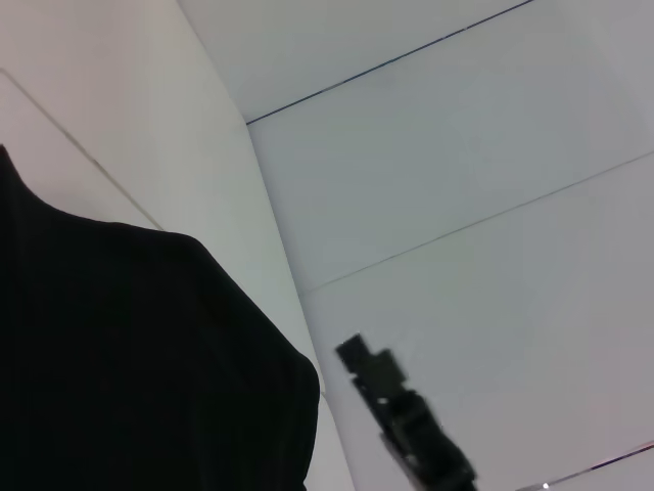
Depth to the surface at (452, 183), please. Report lengths in millimeters. Return JSON. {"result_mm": 931}
So how far away from us is the surface at (286, 108) in this picture, in millimeters? Return JSON. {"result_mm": 1097}
So which is further, the surface at (635, 190) or the surface at (89, 70)? Return JSON. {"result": "surface at (635, 190)"}
Determine whether the surface at (17, 232) is positioned farther from the camera than the surface at (577, 246). Return JSON. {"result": false}
What depth does the camera see the surface at (629, 460) at, in millimeters? Return JSON. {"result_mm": 714}
how far is it the surface at (635, 190) to the surface at (452, 183)
Report lengths in millimeters. Return JSON. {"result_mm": 243}
